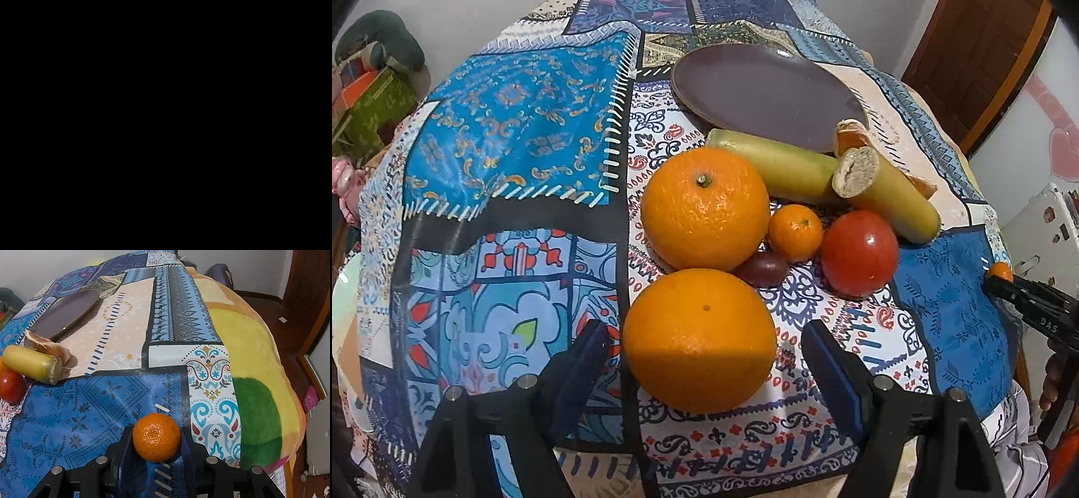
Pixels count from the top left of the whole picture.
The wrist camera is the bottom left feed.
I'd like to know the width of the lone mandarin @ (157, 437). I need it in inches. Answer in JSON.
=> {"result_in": 1.4}
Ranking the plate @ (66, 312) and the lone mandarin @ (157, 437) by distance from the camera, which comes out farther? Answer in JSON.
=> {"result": "plate"}
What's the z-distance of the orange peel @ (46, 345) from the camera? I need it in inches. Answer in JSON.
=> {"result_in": 5.9}
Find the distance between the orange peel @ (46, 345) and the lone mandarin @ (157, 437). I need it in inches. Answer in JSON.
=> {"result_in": 6.8}
